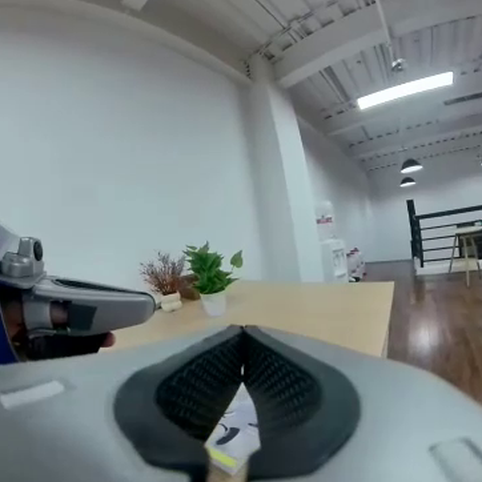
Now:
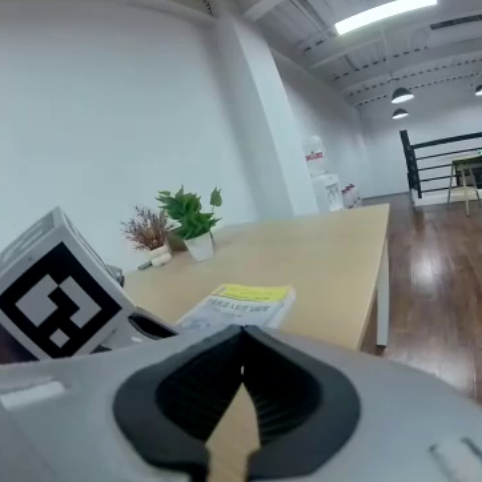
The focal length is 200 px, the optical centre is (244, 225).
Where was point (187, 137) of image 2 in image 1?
[212, 190]
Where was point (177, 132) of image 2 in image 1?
[204, 184]
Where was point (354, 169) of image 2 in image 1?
[360, 234]
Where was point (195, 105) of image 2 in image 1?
[223, 161]
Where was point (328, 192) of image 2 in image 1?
[334, 256]
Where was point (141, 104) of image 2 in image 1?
[176, 153]
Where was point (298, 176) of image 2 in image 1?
[308, 239]
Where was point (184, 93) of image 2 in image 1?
[215, 149]
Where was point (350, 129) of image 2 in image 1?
[360, 196]
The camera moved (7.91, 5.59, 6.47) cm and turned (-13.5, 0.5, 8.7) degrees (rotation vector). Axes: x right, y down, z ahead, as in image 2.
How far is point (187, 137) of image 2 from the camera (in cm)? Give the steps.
Match in image 1: (212, 190)
Lens distortion: too large to triangulate
Depth ≈ 125.1 cm
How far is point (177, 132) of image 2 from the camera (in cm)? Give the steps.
Match in image 1: (204, 184)
Lens distortion: too large to triangulate
Depth ≈ 120.0 cm
